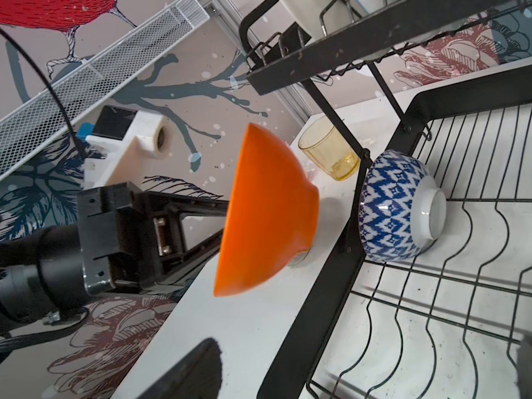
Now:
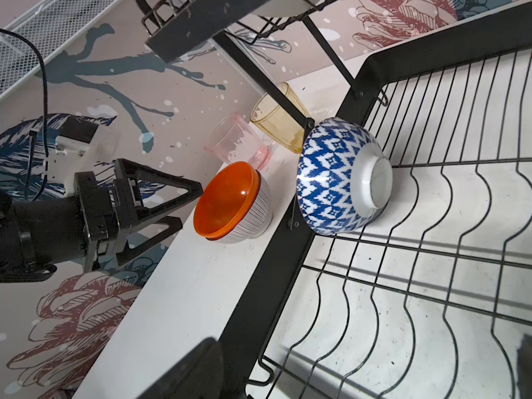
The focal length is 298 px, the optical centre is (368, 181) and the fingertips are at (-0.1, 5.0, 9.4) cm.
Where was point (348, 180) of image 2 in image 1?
[409, 209]
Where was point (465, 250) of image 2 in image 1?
[526, 287]
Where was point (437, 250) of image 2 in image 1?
[496, 286]
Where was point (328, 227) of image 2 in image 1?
[384, 255]
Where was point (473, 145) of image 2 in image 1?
[527, 183]
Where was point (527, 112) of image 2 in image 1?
out of view
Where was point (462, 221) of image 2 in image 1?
[521, 258]
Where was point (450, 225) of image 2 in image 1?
[508, 261]
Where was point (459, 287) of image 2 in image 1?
[522, 326]
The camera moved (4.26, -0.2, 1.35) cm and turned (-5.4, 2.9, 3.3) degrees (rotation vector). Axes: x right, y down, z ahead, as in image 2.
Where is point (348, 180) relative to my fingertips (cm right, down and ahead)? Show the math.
In image 1: (409, 209)
Lens distortion: small
Corrected for the turn = (409, 209) rotated by (5.4, -2.9, -3.3) degrees = (394, 179)
Disparity in x = 394 − 348 = 46 px
Pixels from centre = 394 − 368 = 26 px
Depth = (focal length × move right − pixels from centre × move ahead) ÷ disparity = (298 × 4.26 − 26 × 1.35) ÷ 46 = (1269.48 − 35.1) ÷ 46 = 1234.38 ÷ 46 = 26.8 cm
Right of the camera = (x − centre x) × depth ÷ focal length = (348 − 368) × 26.8 ÷ 298 = -1.8 cm
Down from the camera = (y − centre y) × depth ÷ focal length = (180 − 181) × 26.8 ÷ 298 = -0.1 cm
From the fingertips = (right, down, depth) − fingertips = (-1.8, -0.1, 26.8) − (-0.1, 5.0, 9.4) = (-1.7, -5.1, 17.4) cm
Between the fingers? no
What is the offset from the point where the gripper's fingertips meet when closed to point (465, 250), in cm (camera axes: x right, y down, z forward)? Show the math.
In image 1: (526, 287)
Lens distortion: small
Corrected for the turn = (526, 287) rotated by (5.4, -2.9, -3.3) degrees = (508, 246)
Disparity in x = 508 − 465 = 43 px
Pixels from centre = 508 − 368 = 140 px
Depth = (focal length × move right − pixels from centre × move ahead) ÷ disparity = (298 × 4.26 − 140 × 1.35) ÷ 43 = (1269.48 − 189) ÷ 43 = 1080.48 ÷ 43 = 25.1 cm
Right of the camera ≈ 8.1 cm
Down from the camera ≈ 5.4 cm
From the fingertips = (right, down, depth) − fingertips = (8.1, 5.4, 25.1) − (-0.1, 5.0, 9.4) = (8.2, 0.4, 15.7) cm
Between the fingers? no
